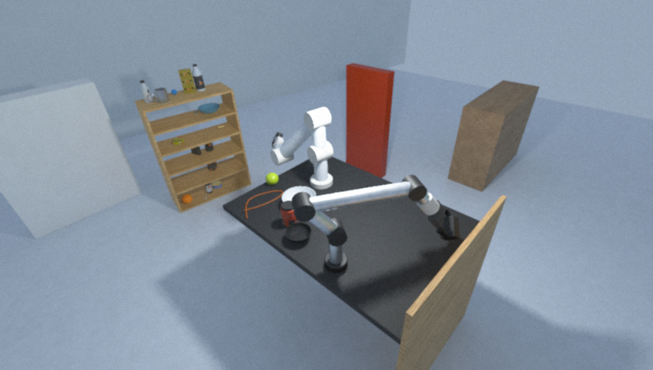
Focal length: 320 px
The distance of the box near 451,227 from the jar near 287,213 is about 0.69 m.
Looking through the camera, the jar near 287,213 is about 1.44 m away.
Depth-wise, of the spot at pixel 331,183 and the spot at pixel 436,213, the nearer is the spot at pixel 436,213.
